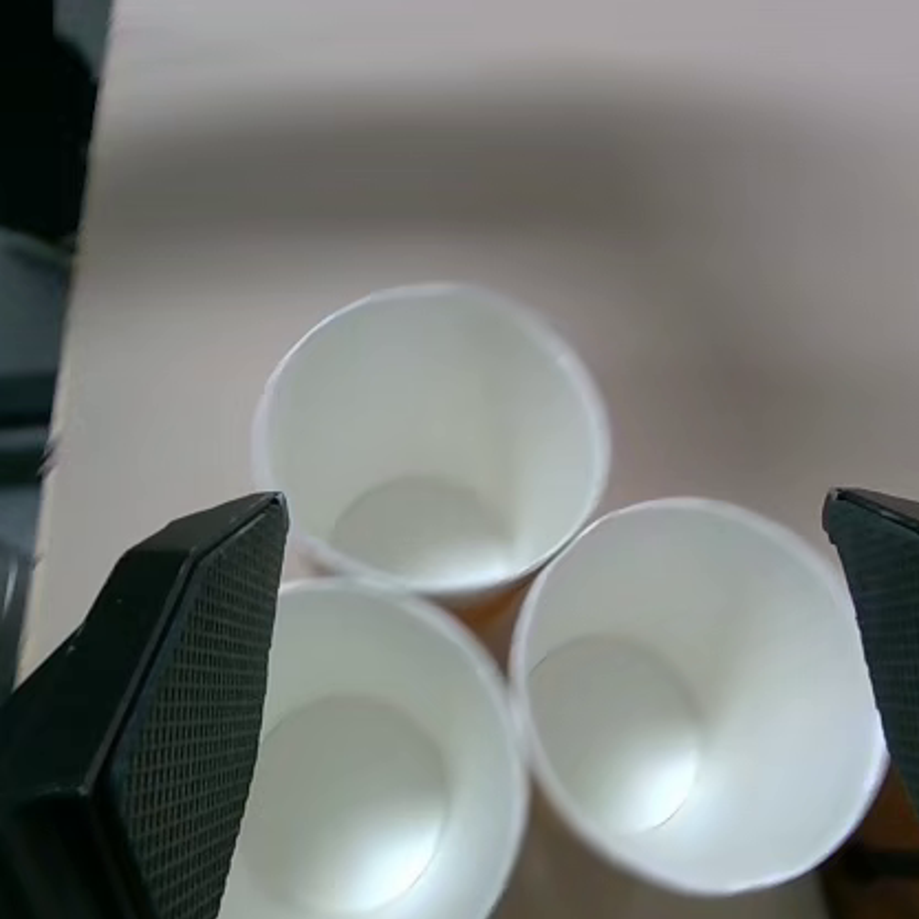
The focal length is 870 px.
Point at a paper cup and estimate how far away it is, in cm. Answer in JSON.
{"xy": [699, 715], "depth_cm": 23.3}
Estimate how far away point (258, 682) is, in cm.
8.9
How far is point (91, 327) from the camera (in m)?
0.277
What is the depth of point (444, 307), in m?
0.204
